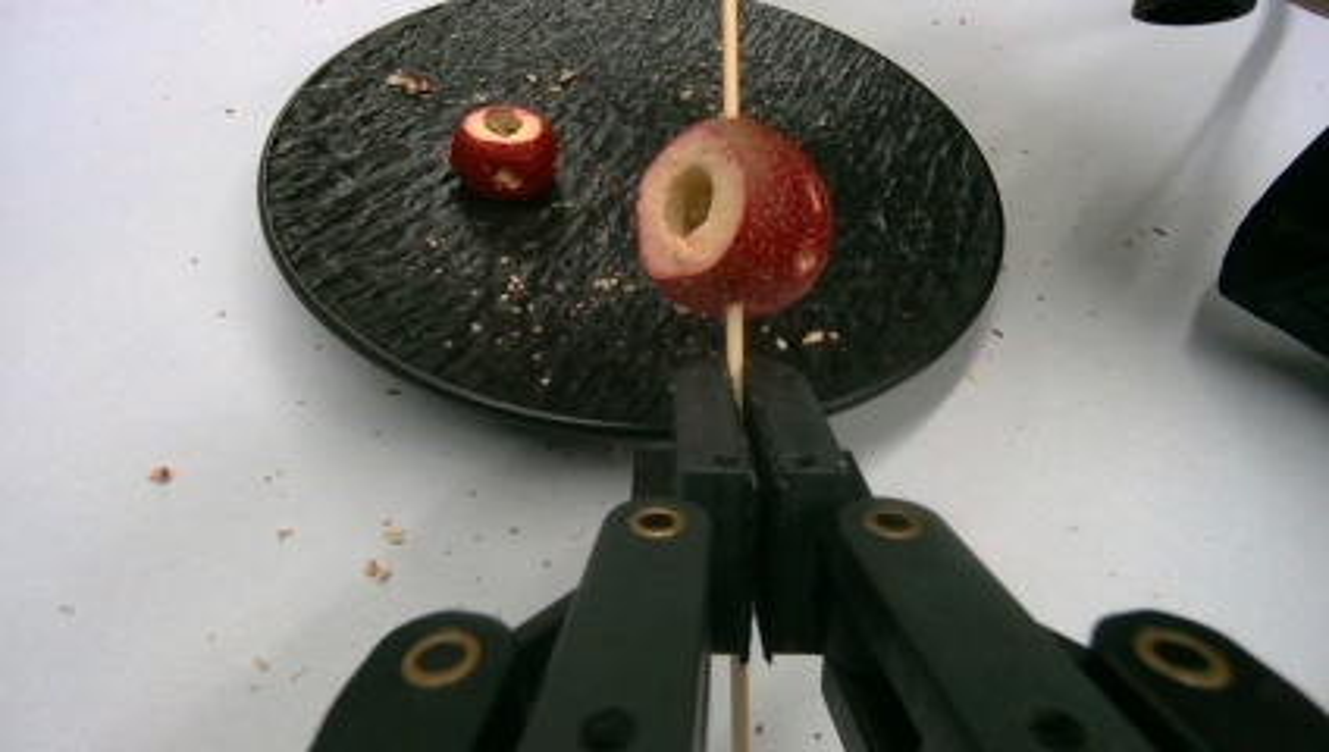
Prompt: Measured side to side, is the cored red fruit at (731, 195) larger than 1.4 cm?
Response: Yes

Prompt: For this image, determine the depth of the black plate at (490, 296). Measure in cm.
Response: 16.8

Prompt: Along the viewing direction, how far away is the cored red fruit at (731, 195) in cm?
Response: 8.2

